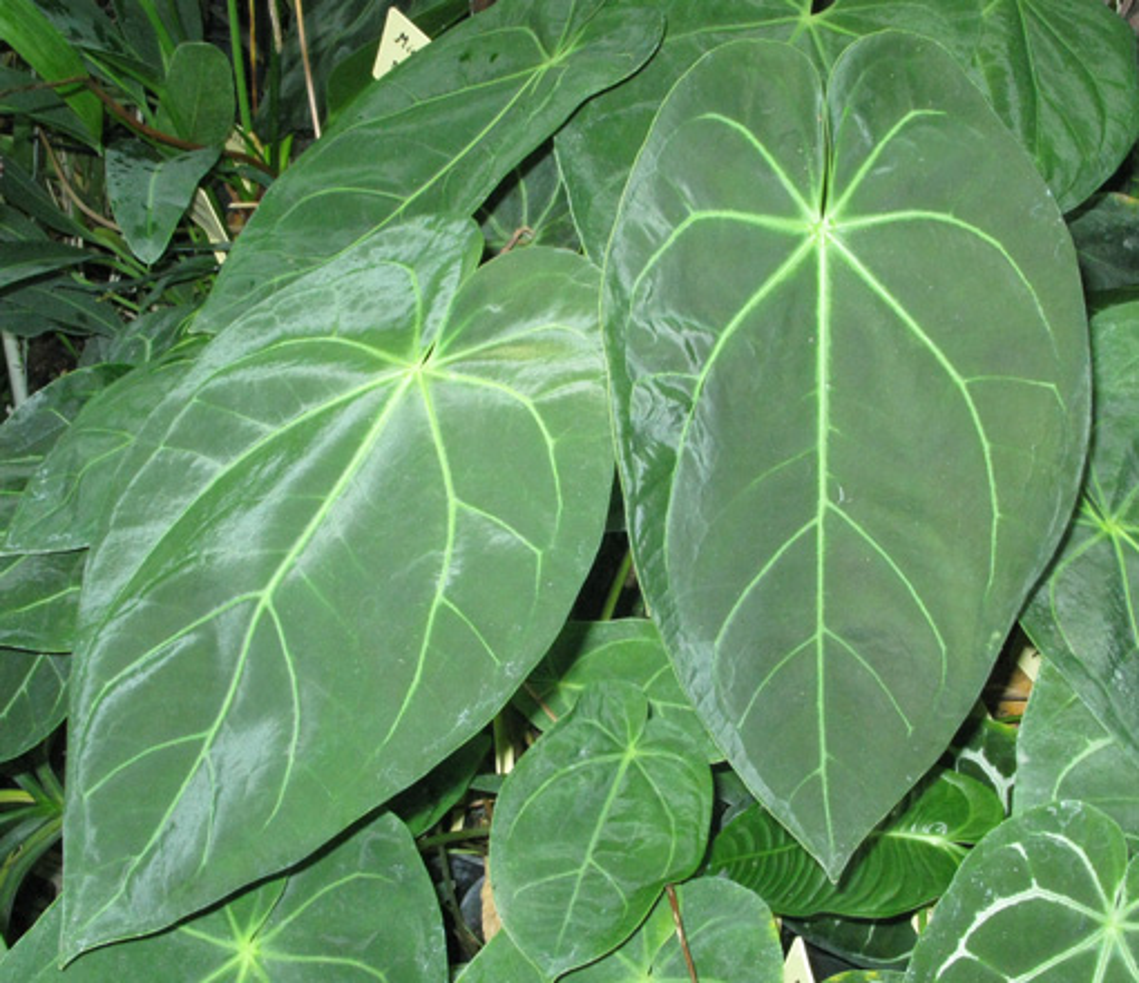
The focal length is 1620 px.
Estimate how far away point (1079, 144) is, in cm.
83.7
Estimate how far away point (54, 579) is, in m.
1.018
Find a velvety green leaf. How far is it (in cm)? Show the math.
Position in the image: (838, 414)
Opposite edges: (838, 870), (845, 59)
Span in pixels = √((845 - 838)² + (870 - 59)²) = 811 px
True span ≈ 34.0 cm
Distance = focal length × true span / span in pixels = 1620 × 34.0 / 811 = 67.9 cm
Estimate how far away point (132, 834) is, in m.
0.715
